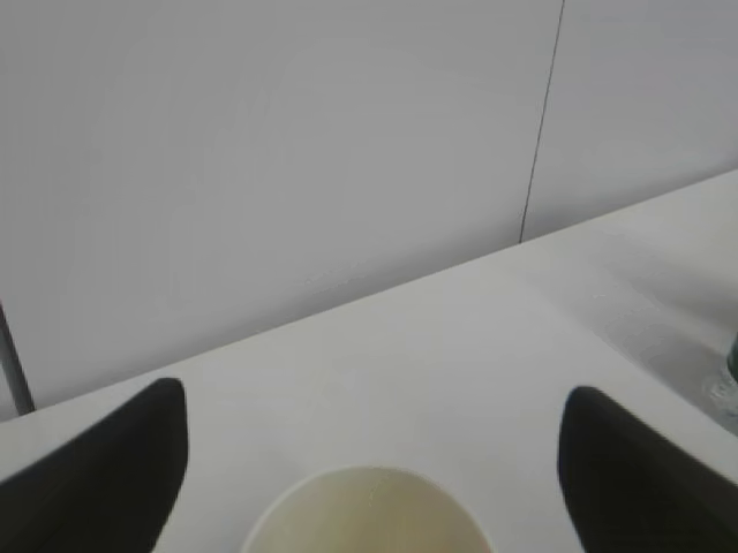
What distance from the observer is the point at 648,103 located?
53.9 centimetres

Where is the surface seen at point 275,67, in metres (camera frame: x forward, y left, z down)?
(0.310, 0.051, -0.104)

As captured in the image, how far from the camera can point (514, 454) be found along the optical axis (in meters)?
0.294

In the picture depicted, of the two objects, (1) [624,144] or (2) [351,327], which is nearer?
(2) [351,327]

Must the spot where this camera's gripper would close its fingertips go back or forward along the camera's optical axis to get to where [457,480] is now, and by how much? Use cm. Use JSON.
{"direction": "forward", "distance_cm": 15.8}

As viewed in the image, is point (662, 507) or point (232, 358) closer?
point (662, 507)

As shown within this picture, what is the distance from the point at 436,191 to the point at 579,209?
19.8cm

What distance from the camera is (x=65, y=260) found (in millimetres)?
290

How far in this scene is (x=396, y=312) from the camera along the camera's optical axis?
0.401 metres

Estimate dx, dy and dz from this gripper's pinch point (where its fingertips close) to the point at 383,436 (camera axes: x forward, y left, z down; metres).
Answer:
(0.182, -0.005, 0.059)

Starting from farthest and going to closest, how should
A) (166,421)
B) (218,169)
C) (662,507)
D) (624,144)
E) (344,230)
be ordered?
(624,144) > (344,230) > (218,169) > (166,421) > (662,507)

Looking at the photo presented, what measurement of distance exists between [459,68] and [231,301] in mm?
218

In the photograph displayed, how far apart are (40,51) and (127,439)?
21.8 centimetres

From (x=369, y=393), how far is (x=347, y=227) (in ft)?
0.392

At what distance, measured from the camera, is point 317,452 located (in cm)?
29.1

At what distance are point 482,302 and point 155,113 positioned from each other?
0.838ft

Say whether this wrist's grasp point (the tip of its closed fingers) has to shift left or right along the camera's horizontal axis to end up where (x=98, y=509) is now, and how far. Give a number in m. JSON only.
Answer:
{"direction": "left", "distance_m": 0.042}

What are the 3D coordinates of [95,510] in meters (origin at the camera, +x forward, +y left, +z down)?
(0.082, 0.039, 0.036)

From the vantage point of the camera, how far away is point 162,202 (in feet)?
1.004

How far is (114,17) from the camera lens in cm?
25.6

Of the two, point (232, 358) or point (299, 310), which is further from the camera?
point (299, 310)

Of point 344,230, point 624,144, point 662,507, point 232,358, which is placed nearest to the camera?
point 662,507

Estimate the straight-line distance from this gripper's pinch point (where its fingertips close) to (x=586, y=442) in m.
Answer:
0.040

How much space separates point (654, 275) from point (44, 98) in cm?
44.0

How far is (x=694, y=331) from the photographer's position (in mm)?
399

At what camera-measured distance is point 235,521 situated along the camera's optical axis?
0.255 meters

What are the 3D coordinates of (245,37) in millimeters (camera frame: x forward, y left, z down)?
(293, 64, -113)
